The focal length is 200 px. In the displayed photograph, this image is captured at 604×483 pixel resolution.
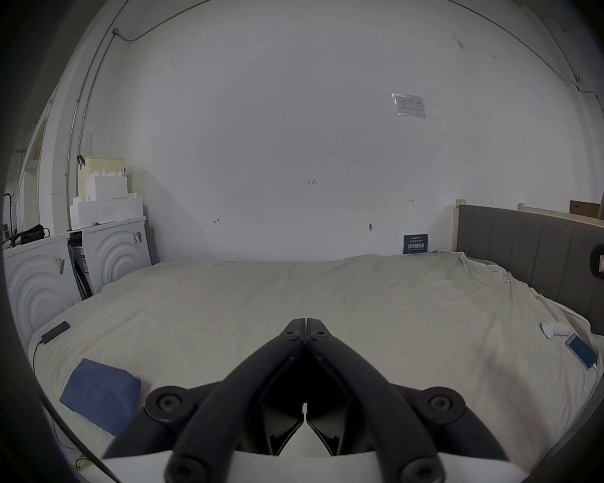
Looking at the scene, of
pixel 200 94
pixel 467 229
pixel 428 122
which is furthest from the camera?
pixel 200 94

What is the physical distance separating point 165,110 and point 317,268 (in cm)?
164.0

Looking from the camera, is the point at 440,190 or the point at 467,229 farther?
the point at 440,190

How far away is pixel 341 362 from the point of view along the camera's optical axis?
71 millimetres

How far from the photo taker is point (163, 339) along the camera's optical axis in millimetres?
439

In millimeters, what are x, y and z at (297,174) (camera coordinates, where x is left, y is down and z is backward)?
(30, -397, -1125)

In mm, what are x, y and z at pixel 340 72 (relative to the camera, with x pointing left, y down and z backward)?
(-242, -1080, -950)

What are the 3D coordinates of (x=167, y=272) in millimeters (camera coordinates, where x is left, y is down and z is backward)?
(785, 184, -981)

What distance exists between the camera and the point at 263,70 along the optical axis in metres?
0.984

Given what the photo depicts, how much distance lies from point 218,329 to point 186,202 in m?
1.053

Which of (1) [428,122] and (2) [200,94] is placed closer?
(1) [428,122]

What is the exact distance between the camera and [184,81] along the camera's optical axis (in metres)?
1.027

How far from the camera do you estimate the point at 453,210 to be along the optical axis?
41.92 inches

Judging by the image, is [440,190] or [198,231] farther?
[198,231]

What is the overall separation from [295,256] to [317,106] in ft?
3.102

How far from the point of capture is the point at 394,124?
99.6 centimetres

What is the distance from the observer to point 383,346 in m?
0.417

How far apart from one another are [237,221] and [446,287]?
117.2 cm

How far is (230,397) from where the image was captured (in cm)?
4.9

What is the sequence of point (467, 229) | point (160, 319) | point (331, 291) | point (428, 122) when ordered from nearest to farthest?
1. point (160, 319)
2. point (331, 291)
3. point (467, 229)
4. point (428, 122)

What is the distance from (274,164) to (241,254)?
0.610 meters

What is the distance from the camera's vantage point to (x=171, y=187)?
3.992ft

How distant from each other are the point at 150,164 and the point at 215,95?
0.744 m
